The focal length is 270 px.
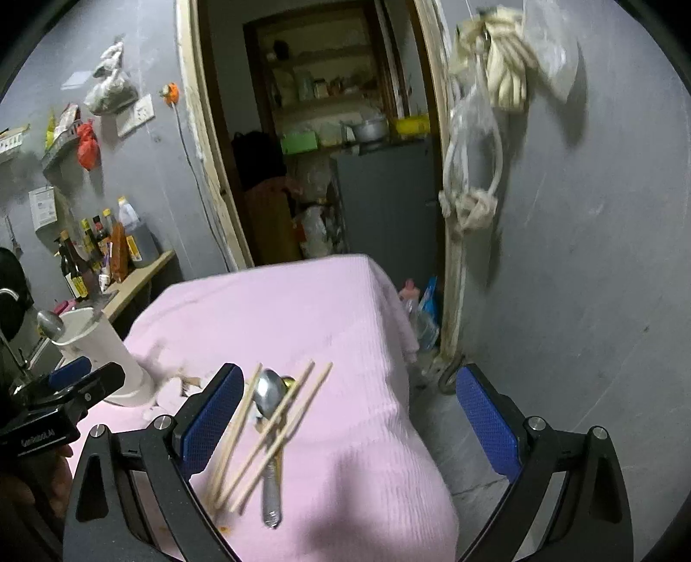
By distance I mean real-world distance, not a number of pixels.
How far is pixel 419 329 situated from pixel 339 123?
1.559m

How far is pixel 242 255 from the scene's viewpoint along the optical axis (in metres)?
0.819

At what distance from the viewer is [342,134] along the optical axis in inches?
65.01

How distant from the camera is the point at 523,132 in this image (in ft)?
1.445

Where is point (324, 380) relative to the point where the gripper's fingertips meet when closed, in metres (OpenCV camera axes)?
(-0.025, 0.057, 0.141)

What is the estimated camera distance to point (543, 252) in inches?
19.78

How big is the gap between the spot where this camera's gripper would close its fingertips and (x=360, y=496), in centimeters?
12.3

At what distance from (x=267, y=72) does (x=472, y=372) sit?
212.6 cm

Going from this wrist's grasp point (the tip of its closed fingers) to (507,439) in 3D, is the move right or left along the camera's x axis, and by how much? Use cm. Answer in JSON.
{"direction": "right", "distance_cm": 4.9}

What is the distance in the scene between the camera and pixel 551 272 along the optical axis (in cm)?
47.8

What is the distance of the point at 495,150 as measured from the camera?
526mm

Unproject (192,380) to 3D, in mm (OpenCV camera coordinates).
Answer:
(-193, 111, 278)

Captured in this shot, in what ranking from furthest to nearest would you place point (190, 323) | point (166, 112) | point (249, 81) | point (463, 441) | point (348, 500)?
point (249, 81), point (463, 441), point (166, 112), point (190, 323), point (348, 500)

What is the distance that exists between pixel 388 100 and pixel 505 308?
62.12 inches

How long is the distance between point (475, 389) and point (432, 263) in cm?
125.6

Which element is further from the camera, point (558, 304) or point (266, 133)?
point (266, 133)

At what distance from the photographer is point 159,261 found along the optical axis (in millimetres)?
700

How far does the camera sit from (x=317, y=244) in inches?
67.99

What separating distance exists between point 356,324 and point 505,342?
0.671m

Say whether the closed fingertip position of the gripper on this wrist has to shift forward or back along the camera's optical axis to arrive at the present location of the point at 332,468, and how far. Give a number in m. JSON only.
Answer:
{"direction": "forward", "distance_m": 0.053}

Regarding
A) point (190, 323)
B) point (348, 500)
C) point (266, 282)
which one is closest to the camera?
point (348, 500)

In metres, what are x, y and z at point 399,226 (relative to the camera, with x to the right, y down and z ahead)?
(0.233, -0.291, 1.150)

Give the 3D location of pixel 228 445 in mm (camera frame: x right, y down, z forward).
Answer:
(-113, 146, 205)

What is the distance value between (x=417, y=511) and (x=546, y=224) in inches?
23.91

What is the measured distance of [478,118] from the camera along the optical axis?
0.461 m

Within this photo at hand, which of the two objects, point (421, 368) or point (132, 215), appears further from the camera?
point (421, 368)

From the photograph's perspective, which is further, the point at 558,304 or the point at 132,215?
the point at 132,215
